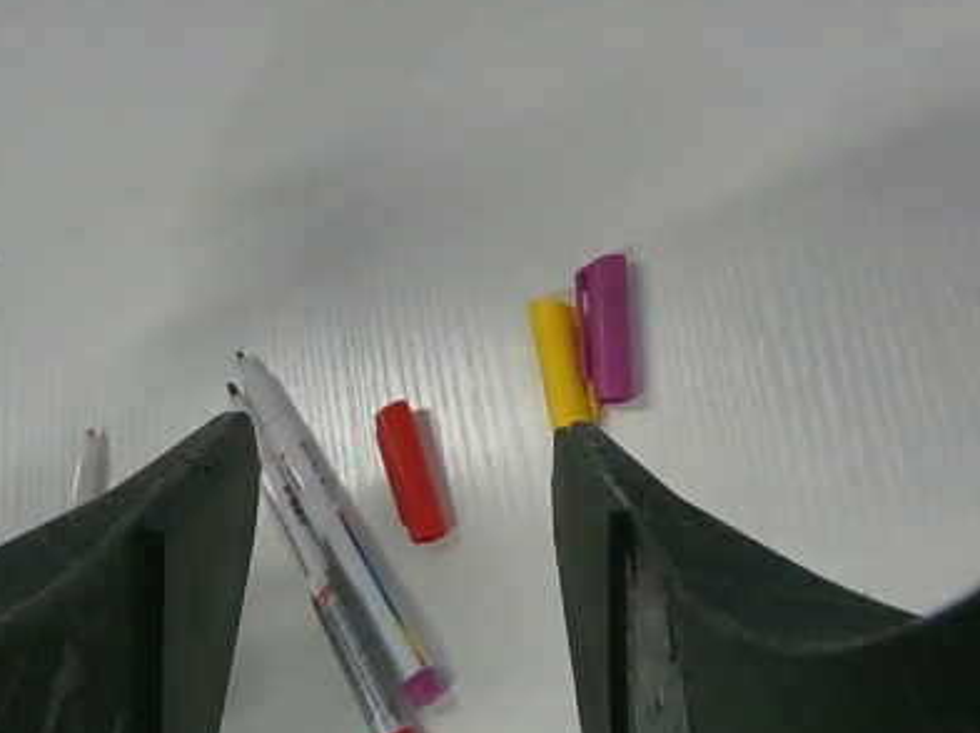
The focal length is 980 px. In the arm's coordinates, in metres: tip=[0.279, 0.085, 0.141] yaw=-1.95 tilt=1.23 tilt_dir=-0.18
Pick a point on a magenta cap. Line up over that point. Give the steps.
Magenta cap: at (604, 277)
Where the gripper would land: (667, 513)
Gap right in the picture ≈ -0.011 m
Gap up in the picture ≈ 0.065 m
Picture right, in the arm's axes = (cos(yaw), sin(yaw)) = (cos(-1.95), sin(-1.95)) = (-0.370, -0.929)
Picture up, in the arm's axes = (-sin(yaw), cos(yaw)) = (0.929, -0.370)
Move = gap right · picture right + gap up · picture up = -0.011 · (-0.370, -0.929) + 0.065 · (0.929, -0.370) = (0.064, -0.014) m
Goal = tip + move = (0.279, 0.085) + (0.064, -0.014) = (0.343, 0.071) m
Length of the move = √(0.064² + (-0.014)²) = 0.066 m
Lined up to begin with (within 0.02 m)? 0.066 ≥ 0.02, so no
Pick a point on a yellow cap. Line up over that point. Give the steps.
Yellow cap: at (559, 325)
Where the gripper would land: (667, 513)
Gap right in the picture ≈ -0.024 m
Gap up in the picture ≈ 0.053 m
Picture right, in the arm's axes = (cos(yaw), sin(yaw)) = (cos(-1.95), sin(-1.95)) = (-0.370, -0.929)
Picture up, in the arm's axes = (-sin(yaw), cos(yaw)) = (0.929, -0.370)
Move = gap right · picture right + gap up · picture up = -0.024 · (-0.370, -0.929) + 0.053 · (0.929, -0.370) = (0.058, 0.003) m
Goal = tip + move = (0.279, 0.085) + (0.058, 0.003) = (0.337, 0.088) m
Length of the move = √(0.058² + 0.003²) = 0.058 m
Lined up to begin with (within 0.02 m)? 0.058 ≥ 0.02, so no
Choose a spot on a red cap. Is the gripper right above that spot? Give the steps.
Red cap: at (405, 457)
Where the gripper would land: (667, 513)
Gap right in the picture ≈ -0.074 m
Gap up in the picture ≈ 0.019 m
Picture right, in the arm's axes = (cos(yaw), sin(yaw)) = (cos(-1.95), sin(-1.95)) = (-0.370, -0.929)
Picture up, in the arm's axes = (-sin(yaw), cos(yaw)) = (0.929, -0.370)
Move = gap right · picture right + gap up · picture up = -0.074 · (-0.370, -0.929) + 0.019 · (0.929, -0.370) = (0.045, 0.062) m
Goal = tip + move = (0.279, 0.085) + (0.045, 0.062) = (0.324, 0.147) m
Length of the move = √(0.045² + 0.062²) = 0.077 m
Lined up (within 0.02 m)? 0.077 ≥ 0.02, so no
